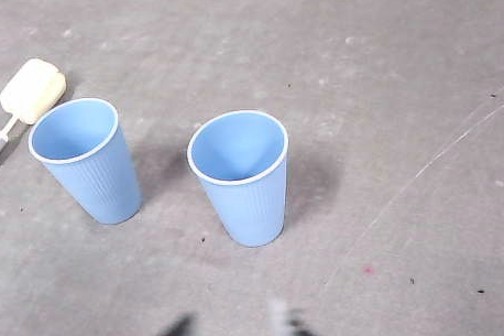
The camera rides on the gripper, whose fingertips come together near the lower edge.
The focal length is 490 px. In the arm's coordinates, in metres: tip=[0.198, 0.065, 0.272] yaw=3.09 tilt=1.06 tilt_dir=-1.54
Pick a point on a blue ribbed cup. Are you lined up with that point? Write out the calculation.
Blue ribbed cup: pixel (75, 140)
Where the gripper would land if it went straight down: below the image
Error right in the image ≈ -0.185 m
Error up in the image ≈ 0.307 m
Image right, in the arm's axes = (cos(yaw), sin(yaw)) = (cos(3.09), sin(3.09)) = (-0.999, 0.052)
Image up, in the arm's axes = (-sin(yaw), cos(yaw)) = (-0.052, -0.999)
Move = error right × image right + error up × image up = -0.185 × (-0.999, 0.052) + 0.307 × (-0.052, -0.999) = (0.169, -0.316) m
Target = tip + move = (0.198, 0.065) + (0.169, -0.316) = (0.367, -0.251) m
Distance to move = √(0.169² + (-0.316)²) = 0.358 m
Lined up (within 0.02 m)? 0.358 ≥ 0.02, so no
